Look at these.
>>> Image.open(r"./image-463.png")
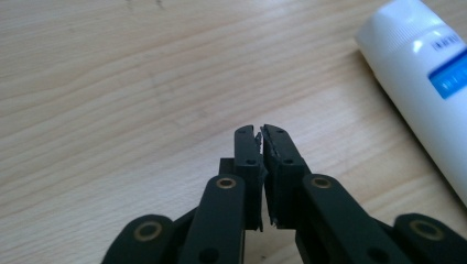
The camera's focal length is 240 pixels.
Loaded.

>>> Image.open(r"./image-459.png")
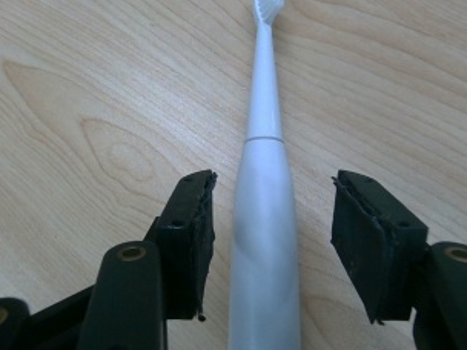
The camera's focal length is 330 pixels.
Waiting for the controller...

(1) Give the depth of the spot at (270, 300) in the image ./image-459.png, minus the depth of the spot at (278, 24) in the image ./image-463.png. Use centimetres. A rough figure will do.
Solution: -8 cm
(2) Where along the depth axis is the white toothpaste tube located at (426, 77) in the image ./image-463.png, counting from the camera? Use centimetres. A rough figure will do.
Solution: 12 cm
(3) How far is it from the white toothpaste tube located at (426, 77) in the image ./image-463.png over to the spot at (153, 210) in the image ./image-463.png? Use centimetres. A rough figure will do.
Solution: 15 cm
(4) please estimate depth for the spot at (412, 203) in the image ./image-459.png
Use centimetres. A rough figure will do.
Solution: 13 cm
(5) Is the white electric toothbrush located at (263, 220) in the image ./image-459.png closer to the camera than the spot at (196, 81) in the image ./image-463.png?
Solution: Yes
